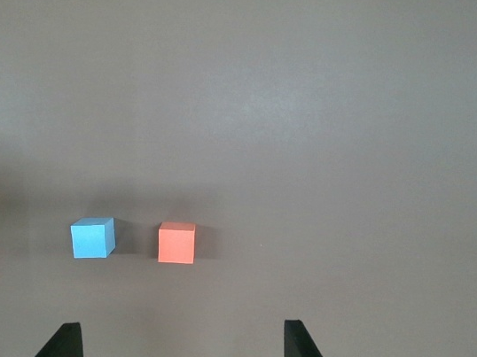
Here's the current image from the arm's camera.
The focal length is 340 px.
Is the orange cube seen at column 175, row 236 less than 900 mm from the gripper's fingertips?
[A] Yes
[B] No
Answer: A
